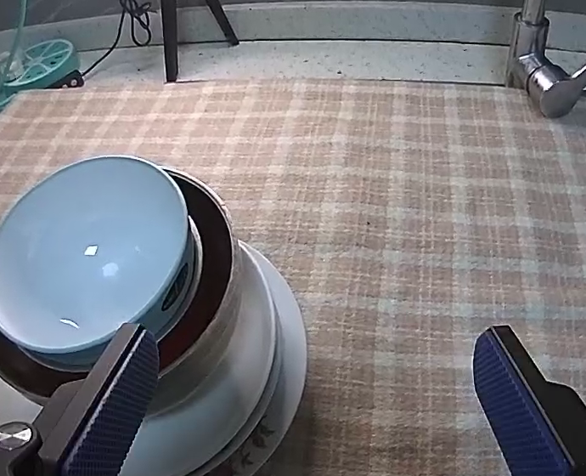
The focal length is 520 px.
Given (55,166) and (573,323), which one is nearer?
(573,323)

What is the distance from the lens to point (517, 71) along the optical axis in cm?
45.9

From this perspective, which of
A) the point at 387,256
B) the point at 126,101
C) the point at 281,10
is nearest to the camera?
the point at 387,256

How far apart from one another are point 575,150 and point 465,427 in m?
0.27

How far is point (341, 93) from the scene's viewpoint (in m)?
0.49

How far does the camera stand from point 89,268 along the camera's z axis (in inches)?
9.13

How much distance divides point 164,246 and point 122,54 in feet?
1.74

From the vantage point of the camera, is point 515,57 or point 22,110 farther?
point 22,110

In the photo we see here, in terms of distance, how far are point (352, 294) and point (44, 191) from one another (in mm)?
203

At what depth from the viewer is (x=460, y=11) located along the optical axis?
0.57 meters

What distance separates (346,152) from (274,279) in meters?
0.15

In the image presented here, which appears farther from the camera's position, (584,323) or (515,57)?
(515,57)

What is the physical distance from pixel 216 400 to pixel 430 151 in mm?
279

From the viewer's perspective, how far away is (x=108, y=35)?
664 millimetres

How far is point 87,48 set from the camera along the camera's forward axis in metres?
0.68

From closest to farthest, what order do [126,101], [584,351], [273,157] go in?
[584,351], [273,157], [126,101]

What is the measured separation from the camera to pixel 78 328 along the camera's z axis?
0.21 metres

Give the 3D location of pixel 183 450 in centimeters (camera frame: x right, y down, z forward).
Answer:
(-5.3, 10.3, 23.6)

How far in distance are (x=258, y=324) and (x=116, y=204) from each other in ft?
0.32

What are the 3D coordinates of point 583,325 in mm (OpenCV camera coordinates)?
(191, 62, 307)

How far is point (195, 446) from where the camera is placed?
23.7 cm

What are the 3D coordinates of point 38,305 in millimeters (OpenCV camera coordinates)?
(-116, 33, 219)

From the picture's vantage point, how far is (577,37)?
0.56 m
